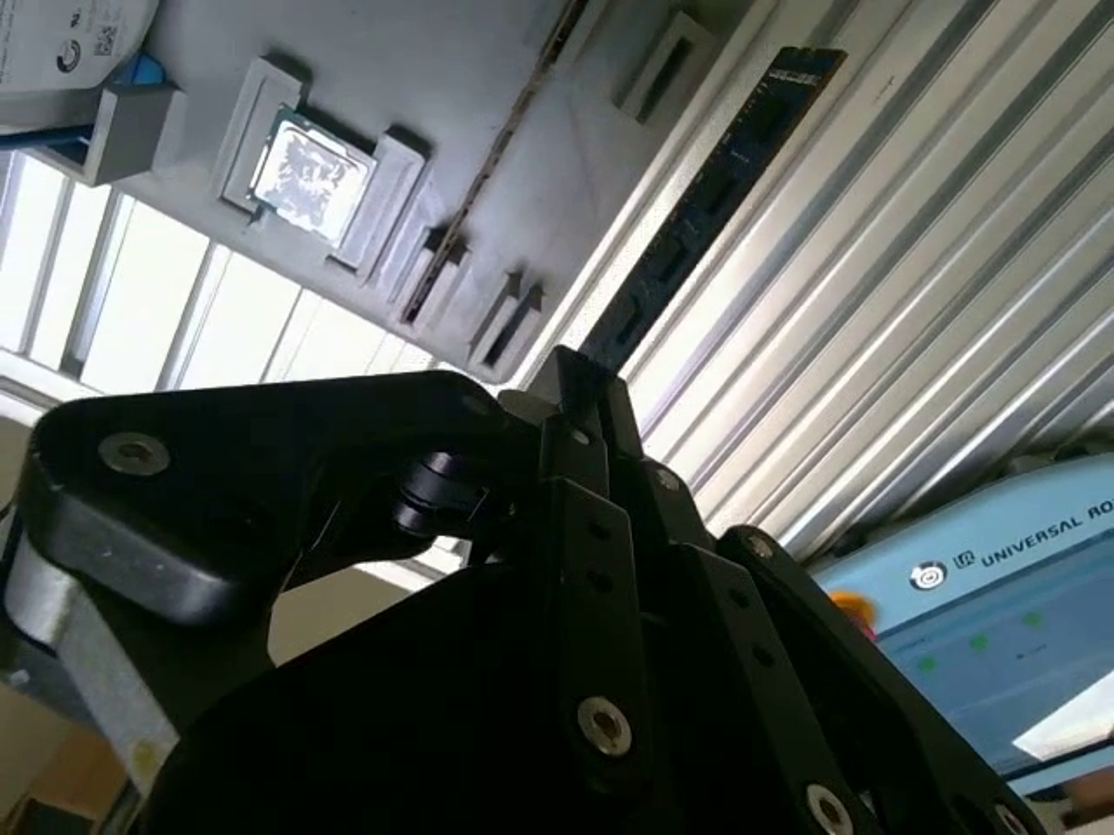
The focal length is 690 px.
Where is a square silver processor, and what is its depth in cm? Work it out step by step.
Position in the image: (310, 174)
Endpoints: (264, 154), (359, 201)
Size in pixels = √((359 − 264)² + (201 − 154)²) = 106 px
Real size ≈ 3.6 cm
Distance = focal length × real size / size in pixels = 690 × 3.6 / 106 = 23.4 cm
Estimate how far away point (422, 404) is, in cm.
10.3
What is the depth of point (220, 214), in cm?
26.3
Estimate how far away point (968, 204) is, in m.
0.27
